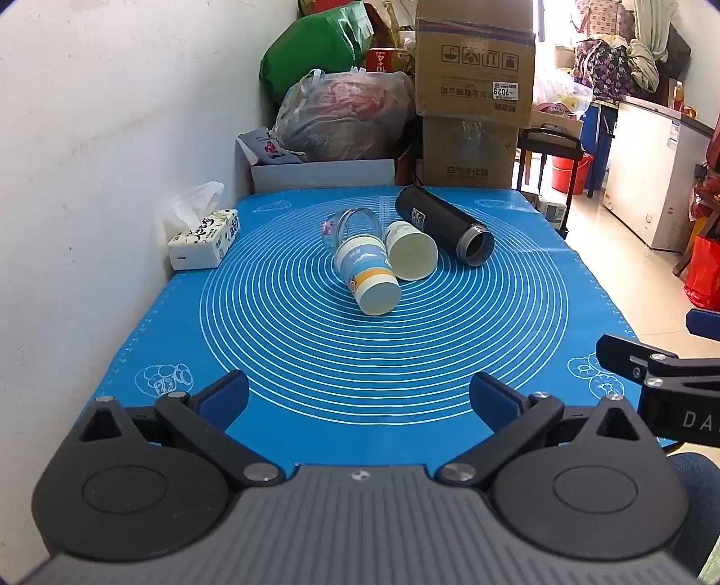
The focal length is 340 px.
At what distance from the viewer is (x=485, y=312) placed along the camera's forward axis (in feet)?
1.282

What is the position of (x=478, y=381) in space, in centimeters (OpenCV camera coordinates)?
(4.8, 3.7, 13.0)

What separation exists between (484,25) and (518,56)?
0.096 m

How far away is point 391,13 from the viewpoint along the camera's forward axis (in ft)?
3.988

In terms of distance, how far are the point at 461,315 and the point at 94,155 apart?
518mm

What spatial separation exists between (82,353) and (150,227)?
0.230 metres

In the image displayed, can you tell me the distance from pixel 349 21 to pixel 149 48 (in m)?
0.653

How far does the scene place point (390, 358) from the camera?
1.122ft

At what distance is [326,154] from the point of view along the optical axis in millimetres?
764

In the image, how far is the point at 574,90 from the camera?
0.678 meters

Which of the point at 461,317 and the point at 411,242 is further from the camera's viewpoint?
the point at 411,242

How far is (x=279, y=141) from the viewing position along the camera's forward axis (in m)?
0.786

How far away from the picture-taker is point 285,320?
0.398m

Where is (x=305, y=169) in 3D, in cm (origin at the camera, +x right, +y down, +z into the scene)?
(-13.6, -29.4, 75.9)

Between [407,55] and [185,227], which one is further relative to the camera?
[407,55]

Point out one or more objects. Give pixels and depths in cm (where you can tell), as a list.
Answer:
- black flask [443, 224]: 47.6 cm
- blue mat [315, 405]: 29.8 cm
- white paper cup [411, 254]: 43.3 cm
- blue-and-white paper cup [367, 276]: 37.6 cm
- tissue box [204, 240]: 47.7 cm
- clear glass cup [348, 224]

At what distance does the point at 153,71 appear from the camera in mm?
379

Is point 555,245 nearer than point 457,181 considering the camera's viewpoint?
Yes
